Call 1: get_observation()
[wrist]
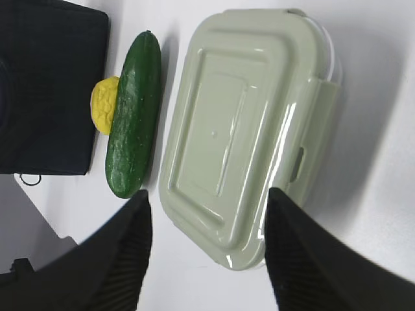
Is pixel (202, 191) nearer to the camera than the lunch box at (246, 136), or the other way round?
the lunch box at (246, 136)
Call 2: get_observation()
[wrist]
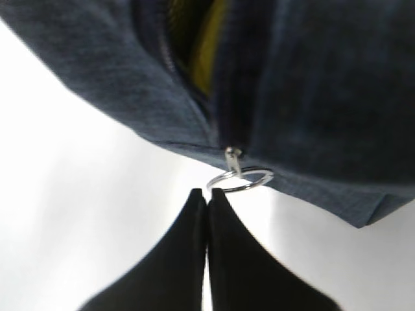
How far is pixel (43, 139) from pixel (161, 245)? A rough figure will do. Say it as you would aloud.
eight inches
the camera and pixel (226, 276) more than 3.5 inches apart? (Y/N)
N
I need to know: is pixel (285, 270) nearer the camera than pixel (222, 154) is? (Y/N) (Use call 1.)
Y
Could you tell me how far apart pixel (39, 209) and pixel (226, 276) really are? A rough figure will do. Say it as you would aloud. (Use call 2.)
nine inches
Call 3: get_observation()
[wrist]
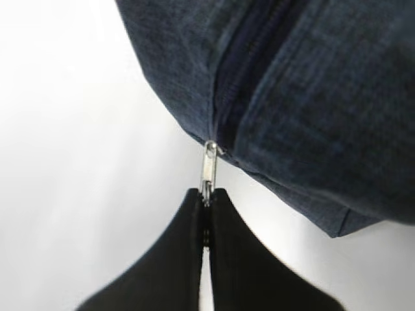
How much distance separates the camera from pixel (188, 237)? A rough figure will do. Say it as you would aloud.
three inches
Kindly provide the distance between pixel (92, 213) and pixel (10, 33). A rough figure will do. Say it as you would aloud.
nine inches
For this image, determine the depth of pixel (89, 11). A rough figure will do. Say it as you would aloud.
twelve inches
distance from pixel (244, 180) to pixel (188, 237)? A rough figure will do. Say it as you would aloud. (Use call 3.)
five inches
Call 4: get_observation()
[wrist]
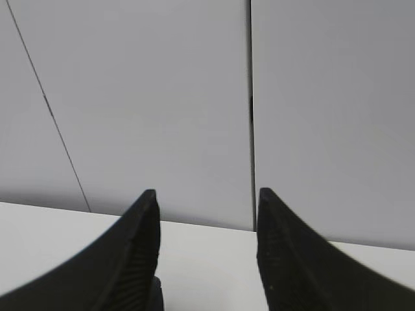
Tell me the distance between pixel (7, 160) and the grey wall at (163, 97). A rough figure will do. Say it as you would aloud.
seventeen inches
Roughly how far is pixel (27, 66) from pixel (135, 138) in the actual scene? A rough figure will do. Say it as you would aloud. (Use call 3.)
six inches
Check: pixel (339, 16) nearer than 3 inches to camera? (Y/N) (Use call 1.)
N
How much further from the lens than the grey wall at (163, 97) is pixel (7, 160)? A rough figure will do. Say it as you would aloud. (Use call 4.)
eight inches
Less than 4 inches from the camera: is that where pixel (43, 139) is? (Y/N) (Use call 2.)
N
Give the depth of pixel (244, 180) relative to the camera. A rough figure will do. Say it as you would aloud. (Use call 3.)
nine inches
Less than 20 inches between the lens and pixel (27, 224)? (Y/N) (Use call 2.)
Y
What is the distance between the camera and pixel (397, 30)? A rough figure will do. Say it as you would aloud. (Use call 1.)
seven inches
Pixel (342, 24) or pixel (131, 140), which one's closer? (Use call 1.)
pixel (342, 24)
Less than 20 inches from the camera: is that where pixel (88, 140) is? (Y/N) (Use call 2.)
Y
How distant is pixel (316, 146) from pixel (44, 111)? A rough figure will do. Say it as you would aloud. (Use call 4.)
eighteen inches
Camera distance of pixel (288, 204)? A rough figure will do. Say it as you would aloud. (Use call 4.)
twenty-two inches
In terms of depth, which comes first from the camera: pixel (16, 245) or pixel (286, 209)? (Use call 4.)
pixel (286, 209)
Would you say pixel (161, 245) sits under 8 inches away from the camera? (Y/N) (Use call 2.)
Y
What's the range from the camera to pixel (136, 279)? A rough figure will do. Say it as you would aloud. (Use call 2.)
three inches
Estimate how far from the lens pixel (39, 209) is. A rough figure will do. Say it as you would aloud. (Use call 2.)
nine inches
